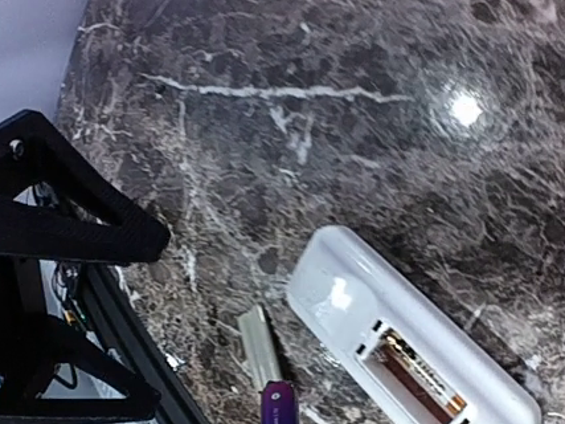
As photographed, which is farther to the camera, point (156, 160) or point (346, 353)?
point (156, 160)

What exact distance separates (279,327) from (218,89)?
0.165 m

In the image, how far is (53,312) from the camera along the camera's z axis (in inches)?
20.20

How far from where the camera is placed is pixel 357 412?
20.5 centimetres

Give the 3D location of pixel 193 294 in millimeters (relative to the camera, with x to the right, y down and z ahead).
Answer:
(-62, 57, 308)

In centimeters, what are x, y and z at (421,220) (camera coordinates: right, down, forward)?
(6.1, 0.3, 19.2)

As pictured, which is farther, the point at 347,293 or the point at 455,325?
the point at 347,293

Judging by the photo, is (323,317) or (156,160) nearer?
(323,317)

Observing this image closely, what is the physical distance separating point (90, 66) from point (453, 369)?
51.1 centimetres

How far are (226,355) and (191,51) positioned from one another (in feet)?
0.746

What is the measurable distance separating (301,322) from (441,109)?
130mm

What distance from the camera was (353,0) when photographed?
0.737 feet

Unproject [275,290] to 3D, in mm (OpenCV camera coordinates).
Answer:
(-4, 44, 252)

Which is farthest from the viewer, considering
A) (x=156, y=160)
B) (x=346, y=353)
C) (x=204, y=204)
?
(x=156, y=160)

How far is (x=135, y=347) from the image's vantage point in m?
0.368

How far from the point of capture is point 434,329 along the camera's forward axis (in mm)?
165

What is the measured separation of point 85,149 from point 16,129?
0.372 metres

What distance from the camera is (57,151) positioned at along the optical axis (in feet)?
0.463

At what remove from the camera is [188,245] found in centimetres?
31.7

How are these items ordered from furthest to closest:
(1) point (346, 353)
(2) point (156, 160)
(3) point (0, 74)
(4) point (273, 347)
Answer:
(3) point (0, 74) → (2) point (156, 160) → (4) point (273, 347) → (1) point (346, 353)

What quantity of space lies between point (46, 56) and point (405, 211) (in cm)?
59.6

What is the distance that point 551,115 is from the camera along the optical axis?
6.01 inches

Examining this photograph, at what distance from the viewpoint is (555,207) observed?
0.493 feet
